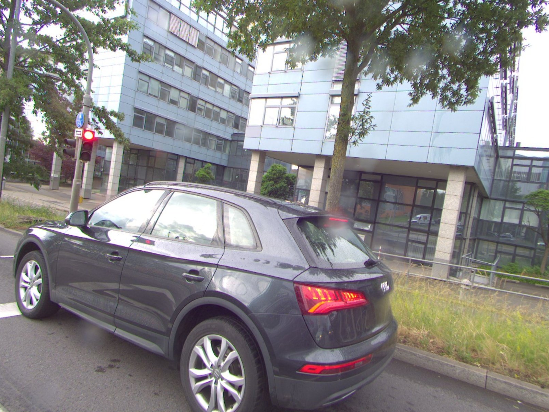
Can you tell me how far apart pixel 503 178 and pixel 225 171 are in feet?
102

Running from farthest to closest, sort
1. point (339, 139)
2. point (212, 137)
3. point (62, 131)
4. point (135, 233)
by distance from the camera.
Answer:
1. point (212, 137)
2. point (62, 131)
3. point (339, 139)
4. point (135, 233)

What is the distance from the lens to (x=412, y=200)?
889 inches

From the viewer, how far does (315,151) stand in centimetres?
1989

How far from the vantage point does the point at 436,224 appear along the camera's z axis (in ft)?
70.8

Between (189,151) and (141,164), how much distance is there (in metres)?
6.26

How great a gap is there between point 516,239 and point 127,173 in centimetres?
4100

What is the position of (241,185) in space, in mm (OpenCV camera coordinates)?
(-4267, -2450, 43500)

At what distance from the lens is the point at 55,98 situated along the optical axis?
13.7m

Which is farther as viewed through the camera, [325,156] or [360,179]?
[360,179]

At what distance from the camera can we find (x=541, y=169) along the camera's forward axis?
25697 mm

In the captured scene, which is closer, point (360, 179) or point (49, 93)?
point (49, 93)

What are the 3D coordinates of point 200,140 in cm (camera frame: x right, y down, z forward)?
(-874, -743, 4063)

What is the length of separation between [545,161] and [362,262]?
30.9 metres

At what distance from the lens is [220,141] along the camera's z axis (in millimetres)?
43330

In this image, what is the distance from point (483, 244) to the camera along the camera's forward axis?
27628mm

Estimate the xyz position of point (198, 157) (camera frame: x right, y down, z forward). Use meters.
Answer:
(-9.03, -5.58, 40.76)

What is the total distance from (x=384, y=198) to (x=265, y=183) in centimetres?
1065

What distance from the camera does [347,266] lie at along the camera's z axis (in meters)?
3.13

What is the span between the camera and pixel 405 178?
75.6 feet

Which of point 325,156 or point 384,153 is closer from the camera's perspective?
point 384,153

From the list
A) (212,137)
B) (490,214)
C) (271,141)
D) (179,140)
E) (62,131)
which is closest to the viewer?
(62,131)

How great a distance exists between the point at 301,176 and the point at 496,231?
1653 centimetres
